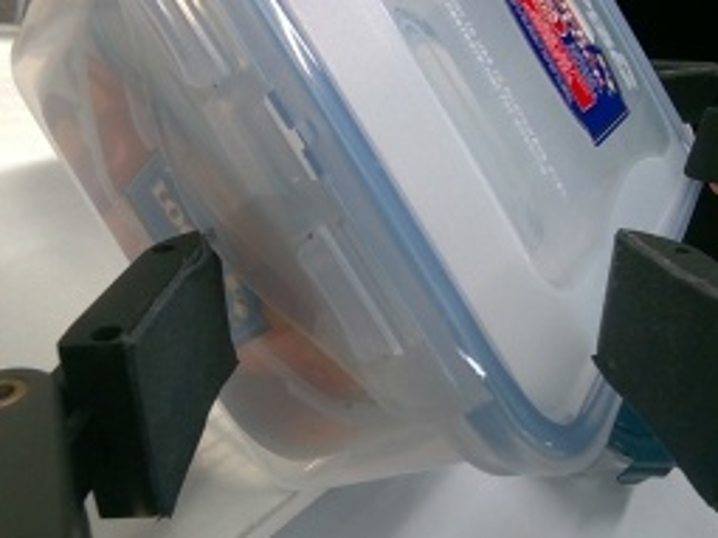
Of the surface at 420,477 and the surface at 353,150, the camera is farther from the surface at 420,477.
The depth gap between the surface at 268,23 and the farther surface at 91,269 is 27.6 cm.
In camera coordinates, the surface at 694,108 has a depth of 28.1 cm.
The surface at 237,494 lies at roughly 32.2 cm from the camera.
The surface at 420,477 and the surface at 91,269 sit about 24.8 cm from each other.
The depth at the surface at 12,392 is 7.3 cm.
